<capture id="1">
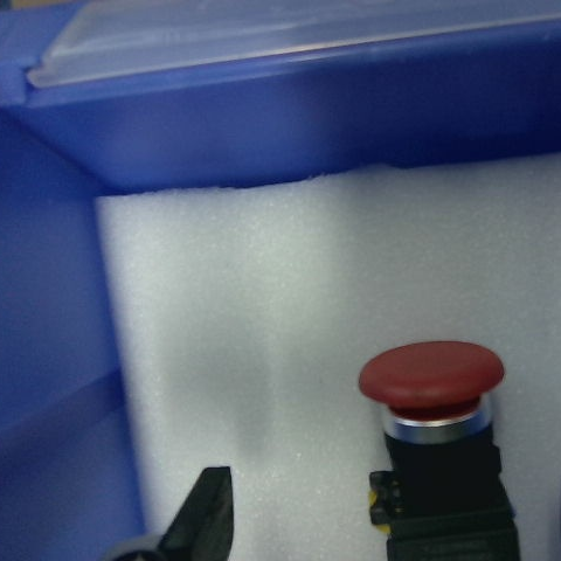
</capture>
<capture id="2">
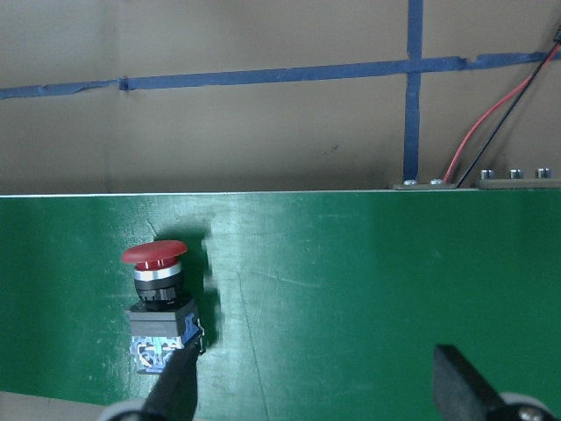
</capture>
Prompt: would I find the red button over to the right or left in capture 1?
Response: right

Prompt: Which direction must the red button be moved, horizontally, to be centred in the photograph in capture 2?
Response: right

